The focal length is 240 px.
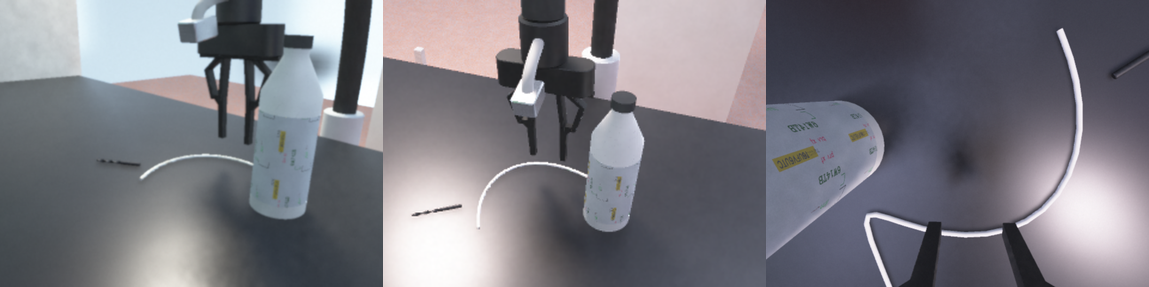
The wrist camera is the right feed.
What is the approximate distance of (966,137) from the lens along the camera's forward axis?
0.624 feet

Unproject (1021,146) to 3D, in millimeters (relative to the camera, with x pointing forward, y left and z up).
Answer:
(189, -50, -2)

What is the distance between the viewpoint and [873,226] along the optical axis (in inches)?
8.31

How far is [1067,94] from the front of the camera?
17.9 centimetres

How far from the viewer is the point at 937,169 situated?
0.197 meters

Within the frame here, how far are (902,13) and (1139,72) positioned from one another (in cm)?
17.5

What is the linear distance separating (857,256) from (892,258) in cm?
3.2

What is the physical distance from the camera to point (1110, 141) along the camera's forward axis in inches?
7.24

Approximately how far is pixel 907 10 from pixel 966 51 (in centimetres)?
5.1

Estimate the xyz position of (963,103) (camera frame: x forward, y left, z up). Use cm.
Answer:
(18.5, -0.5, 3.1)

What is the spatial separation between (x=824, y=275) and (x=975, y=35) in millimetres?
248

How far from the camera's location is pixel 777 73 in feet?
0.620

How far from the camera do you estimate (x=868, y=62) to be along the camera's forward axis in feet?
0.600

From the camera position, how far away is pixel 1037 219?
0.201m

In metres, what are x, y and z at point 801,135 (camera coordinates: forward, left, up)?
(0.111, 0.071, 0.004)

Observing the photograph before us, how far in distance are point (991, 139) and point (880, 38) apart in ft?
0.368

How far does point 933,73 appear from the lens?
0.596 feet
